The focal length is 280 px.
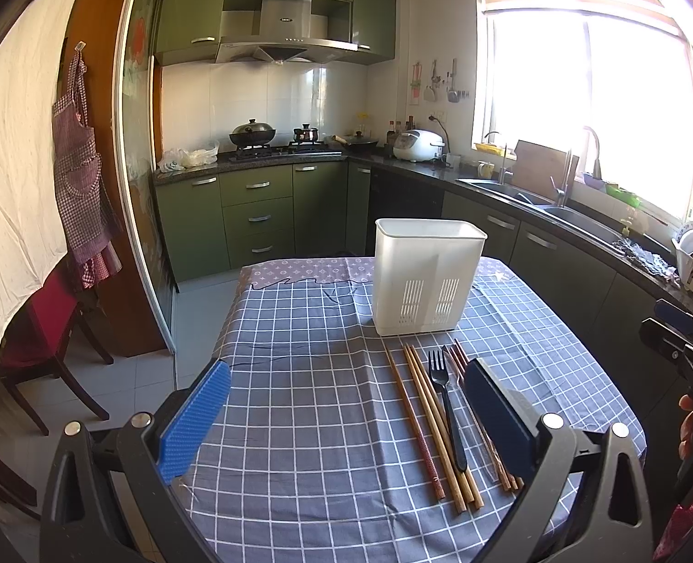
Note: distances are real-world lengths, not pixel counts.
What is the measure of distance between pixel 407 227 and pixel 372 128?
2.154m

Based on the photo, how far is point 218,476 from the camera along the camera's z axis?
0.712ft

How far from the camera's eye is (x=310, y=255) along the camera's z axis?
2092 mm

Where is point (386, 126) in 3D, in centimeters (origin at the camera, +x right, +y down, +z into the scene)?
(32.0, -124.8, 201.8)

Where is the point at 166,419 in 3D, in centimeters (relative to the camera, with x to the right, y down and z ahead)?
(-5.4, 4.1, 6.4)

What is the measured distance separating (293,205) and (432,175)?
951mm

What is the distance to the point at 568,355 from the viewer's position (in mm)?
368

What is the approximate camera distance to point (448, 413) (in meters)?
0.294

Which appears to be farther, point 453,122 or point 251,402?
point 453,122

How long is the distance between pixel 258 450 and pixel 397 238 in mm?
289

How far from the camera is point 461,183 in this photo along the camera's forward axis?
1139 millimetres

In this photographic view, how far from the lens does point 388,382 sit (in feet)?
1.129

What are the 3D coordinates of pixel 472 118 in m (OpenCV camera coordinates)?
(0.803, -1.040, 1.449)

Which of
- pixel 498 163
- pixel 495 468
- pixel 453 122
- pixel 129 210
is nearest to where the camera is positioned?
pixel 495 468

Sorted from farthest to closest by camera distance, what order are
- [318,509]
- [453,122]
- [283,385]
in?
[453,122], [283,385], [318,509]

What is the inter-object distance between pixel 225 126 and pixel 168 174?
2.189ft

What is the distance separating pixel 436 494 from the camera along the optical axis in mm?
211

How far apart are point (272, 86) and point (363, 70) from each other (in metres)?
0.861

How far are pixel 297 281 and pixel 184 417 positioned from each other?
484 millimetres

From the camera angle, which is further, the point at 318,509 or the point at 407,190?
the point at 407,190

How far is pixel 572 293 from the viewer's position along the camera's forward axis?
733 mm

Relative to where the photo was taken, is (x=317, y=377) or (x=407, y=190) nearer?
(x=317, y=377)

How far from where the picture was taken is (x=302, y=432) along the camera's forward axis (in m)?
0.278
